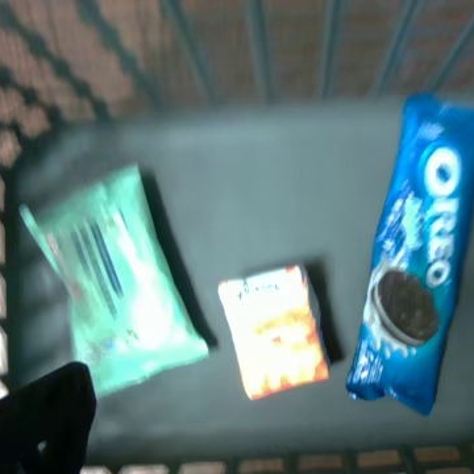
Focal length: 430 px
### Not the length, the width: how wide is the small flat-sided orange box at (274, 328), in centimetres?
5.2 centimetres

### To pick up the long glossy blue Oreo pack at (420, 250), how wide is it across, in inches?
2.3 inches

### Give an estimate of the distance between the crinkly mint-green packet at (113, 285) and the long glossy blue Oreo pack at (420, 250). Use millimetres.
196 millimetres

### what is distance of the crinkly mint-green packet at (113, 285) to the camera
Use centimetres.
26.9 centimetres

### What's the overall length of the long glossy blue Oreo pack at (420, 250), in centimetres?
19.6 centimetres

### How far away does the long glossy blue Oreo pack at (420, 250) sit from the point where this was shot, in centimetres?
27.5 centimetres

